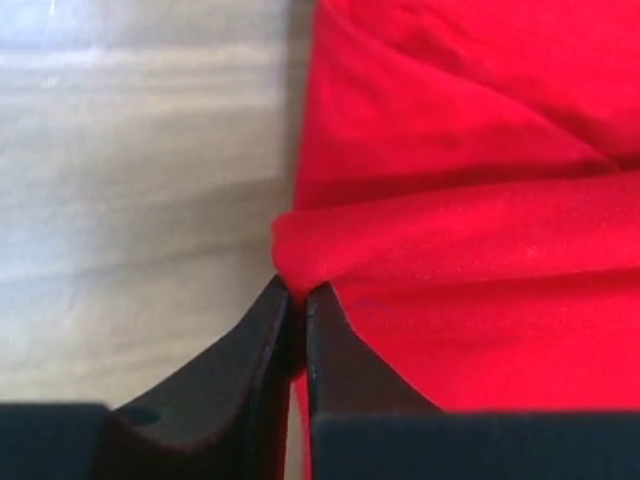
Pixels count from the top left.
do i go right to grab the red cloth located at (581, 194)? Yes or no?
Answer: yes
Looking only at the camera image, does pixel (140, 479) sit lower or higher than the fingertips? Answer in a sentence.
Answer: Pixel (140, 479) is lower in the camera image.
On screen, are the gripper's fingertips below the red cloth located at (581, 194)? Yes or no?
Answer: Yes.
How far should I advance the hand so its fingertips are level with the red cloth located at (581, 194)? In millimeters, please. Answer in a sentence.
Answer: The remaining forward travel before the fingers are even with the red cloth located at (581, 194) is 36 mm.
